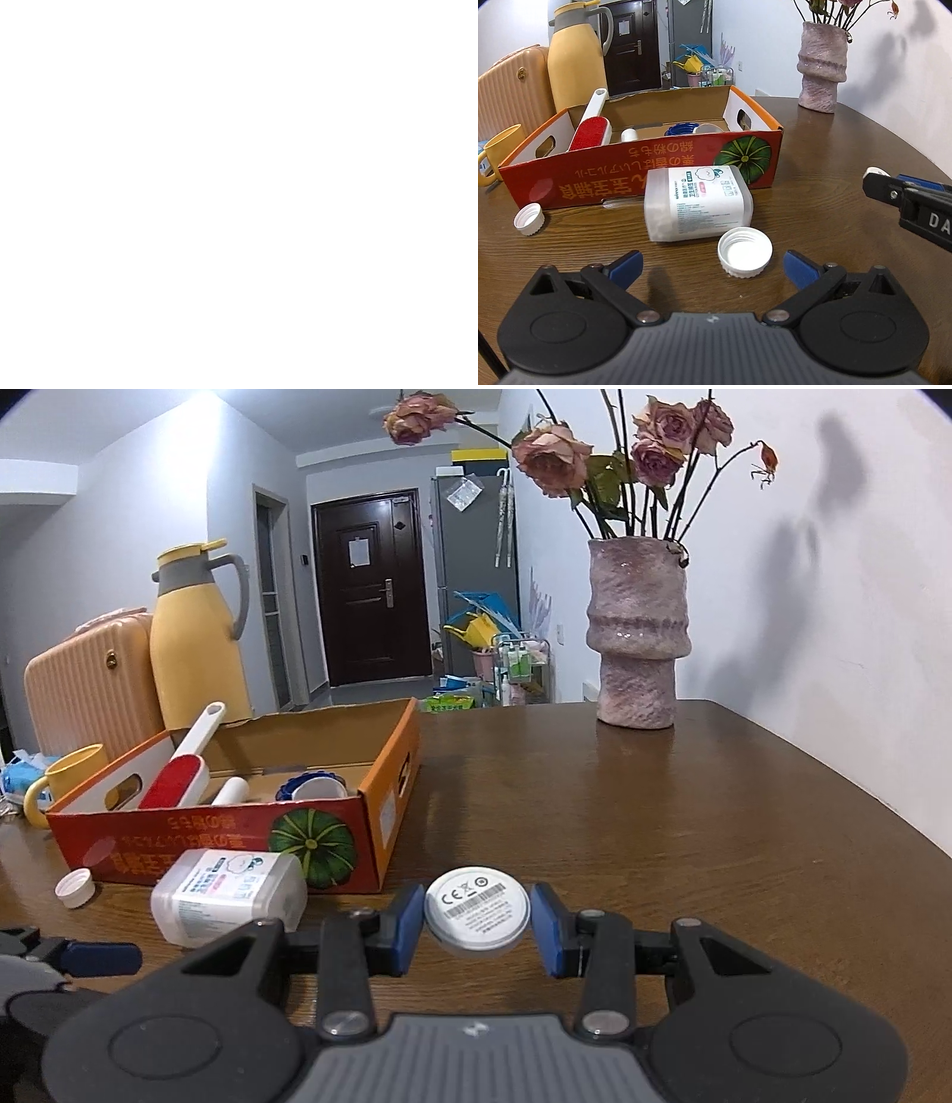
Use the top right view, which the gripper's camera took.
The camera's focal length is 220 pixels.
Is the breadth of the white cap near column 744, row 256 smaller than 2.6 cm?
no

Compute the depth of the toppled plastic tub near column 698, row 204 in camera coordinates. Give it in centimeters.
16.3 cm

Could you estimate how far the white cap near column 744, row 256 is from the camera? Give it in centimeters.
15.9 cm

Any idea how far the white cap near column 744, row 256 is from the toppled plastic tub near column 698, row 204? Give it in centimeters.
5.2 cm

